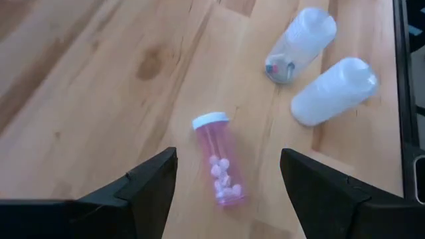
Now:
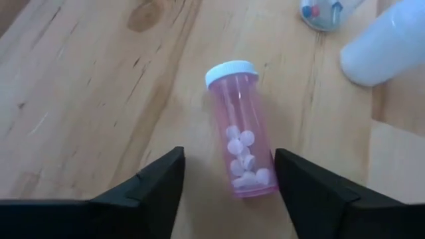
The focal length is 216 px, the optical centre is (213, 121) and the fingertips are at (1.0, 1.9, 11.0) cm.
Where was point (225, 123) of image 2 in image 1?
[208, 154]
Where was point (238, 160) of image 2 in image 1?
[219, 179]
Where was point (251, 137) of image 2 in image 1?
[227, 163]
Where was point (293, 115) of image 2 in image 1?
[255, 147]
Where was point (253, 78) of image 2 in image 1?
[226, 123]
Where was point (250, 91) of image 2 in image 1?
[224, 132]
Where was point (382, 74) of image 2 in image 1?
[320, 118]
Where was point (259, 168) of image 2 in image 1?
[234, 184]
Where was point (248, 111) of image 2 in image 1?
[222, 146]
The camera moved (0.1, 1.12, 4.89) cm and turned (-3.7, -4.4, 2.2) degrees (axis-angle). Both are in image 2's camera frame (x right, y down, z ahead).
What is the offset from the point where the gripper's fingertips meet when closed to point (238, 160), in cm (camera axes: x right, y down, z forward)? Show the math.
Match in image 1: (219, 179)
Lens distortion: small
With the camera's turn undone = (219, 179) rotated by (3.7, 4.4, -2.2) degrees = (237, 164)
Parallax in y = 164 − 160 = 4 px, too small to triangulate
Estimated depth ≈ 10.3 cm
Right of the camera = (x − centre x) × depth ÷ focal length = (238 − 213) × 10.3 ÷ 216 = 1.2 cm
Down from the camera = (y − centre y) × depth ÷ focal length = (160 − 121) × 10.3 ÷ 216 = 1.9 cm
From the fingertips = (right, down, depth) − fingertips = (1.2, 1.9, 10.3) − (1.0, 1.9, 11.0) = (0.2, 0.0, -0.7) cm
Would closing now pinch that exact spot? yes
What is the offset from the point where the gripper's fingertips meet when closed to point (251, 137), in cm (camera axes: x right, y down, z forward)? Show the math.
Match in image 1: (227, 163)
Lens distortion: small
With the camera's turn undone = (227, 163) rotated by (3.7, 4.4, -2.2) degrees = (245, 148)
Parallax in y = 148 − 137 = 11 px
Pixels from centre = 148 − 121 = 27 px
Depth = (focal length × move down − pixels from centre × move ahead) ÷ parallax = (216 × 1.12 − 27 × 4.89) ÷ 11 = (241.92 − 132.03) ÷ 11 = 109.89 ÷ 11 = 10.0 cm
Right of the camera = (x − centre x) × depth ÷ focal length = (251 − 213) × 10.0 ÷ 216 = 1.8 cm
Down from the camera = (y − centre y) × depth ÷ focal length = (137 − 121) × 10.0 ÷ 216 = 0.7 cm
From the fingertips = (right, down, depth) − fingertips = (1.8, 0.7, 10.0) − (1.0, 1.9, 11.0) = (0.8, -1.2, -1.0) cm
Would closing now pinch that exact spot? maybe
